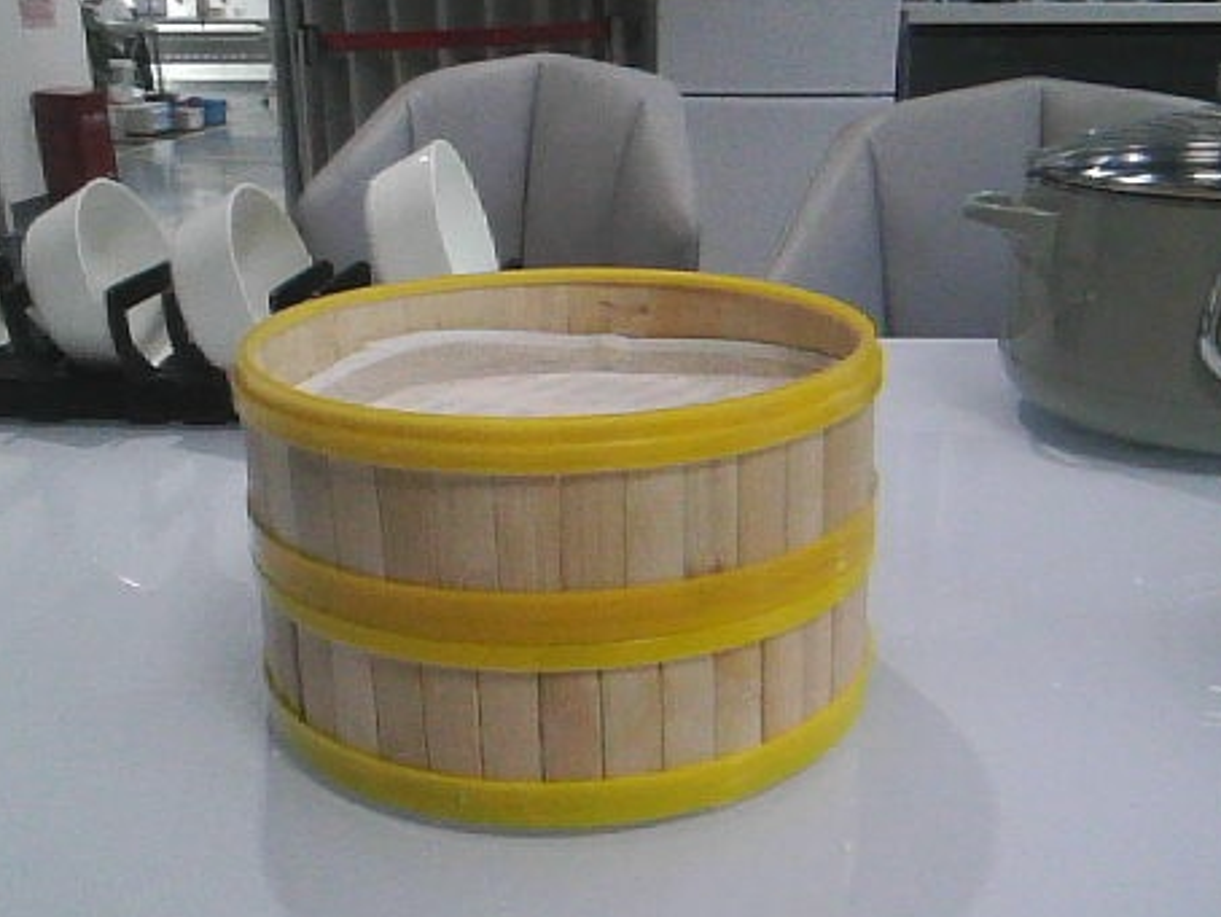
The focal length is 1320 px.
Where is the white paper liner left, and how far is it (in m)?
(474, 369), 0.541 m
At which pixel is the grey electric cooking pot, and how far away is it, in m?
(1147, 324), 0.665 m
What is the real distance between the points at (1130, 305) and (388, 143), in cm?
112.6
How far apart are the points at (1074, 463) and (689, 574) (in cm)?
40.2
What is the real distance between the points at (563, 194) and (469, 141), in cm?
13.9
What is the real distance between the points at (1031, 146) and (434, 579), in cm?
90.8
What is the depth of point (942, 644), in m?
0.520
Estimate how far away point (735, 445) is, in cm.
37.3
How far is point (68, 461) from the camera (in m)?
0.737
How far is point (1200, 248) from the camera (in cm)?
64.2
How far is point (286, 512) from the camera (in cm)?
40.0
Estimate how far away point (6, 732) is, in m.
0.464
